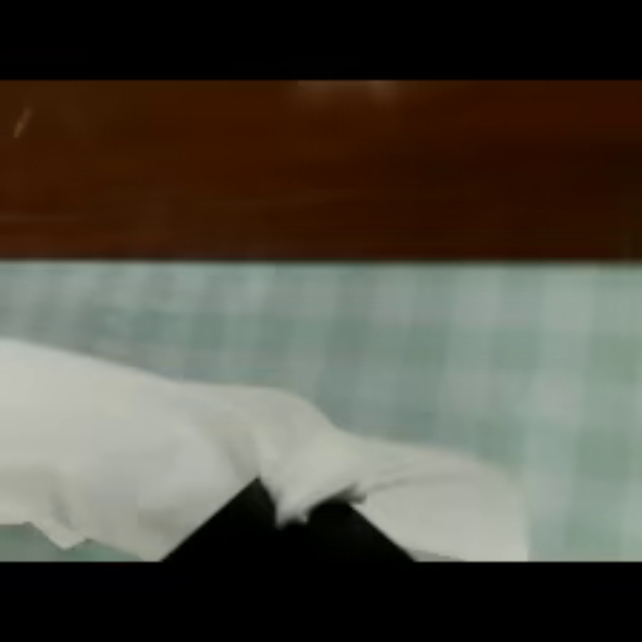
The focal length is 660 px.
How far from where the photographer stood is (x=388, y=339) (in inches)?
23.17

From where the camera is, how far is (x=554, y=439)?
516 mm

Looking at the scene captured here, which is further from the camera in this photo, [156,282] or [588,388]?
[156,282]

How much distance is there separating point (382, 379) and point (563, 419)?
0.150 m

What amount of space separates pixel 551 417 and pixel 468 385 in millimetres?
69

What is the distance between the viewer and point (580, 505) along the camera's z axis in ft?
1.639

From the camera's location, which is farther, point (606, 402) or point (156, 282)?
point (156, 282)

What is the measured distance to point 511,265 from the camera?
57.0 centimetres

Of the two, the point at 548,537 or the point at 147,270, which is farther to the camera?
the point at 147,270

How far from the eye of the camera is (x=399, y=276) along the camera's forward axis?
0.601 meters

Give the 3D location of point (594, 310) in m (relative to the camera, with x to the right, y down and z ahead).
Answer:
(0.253, -0.037, 0.528)

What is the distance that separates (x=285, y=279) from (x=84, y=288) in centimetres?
24.8

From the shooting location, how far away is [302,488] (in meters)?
0.180

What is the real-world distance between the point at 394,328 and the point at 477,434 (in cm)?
11.8

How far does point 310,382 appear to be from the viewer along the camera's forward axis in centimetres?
60.9

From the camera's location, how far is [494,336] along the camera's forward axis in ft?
1.813

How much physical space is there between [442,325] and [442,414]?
7.8 centimetres

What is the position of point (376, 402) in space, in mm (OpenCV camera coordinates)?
(87, 41, 580)

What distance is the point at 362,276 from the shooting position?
2.020ft

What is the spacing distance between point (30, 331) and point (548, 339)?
0.555 m

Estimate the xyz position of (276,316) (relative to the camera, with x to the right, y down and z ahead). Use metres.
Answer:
(-0.002, -0.039, 0.640)
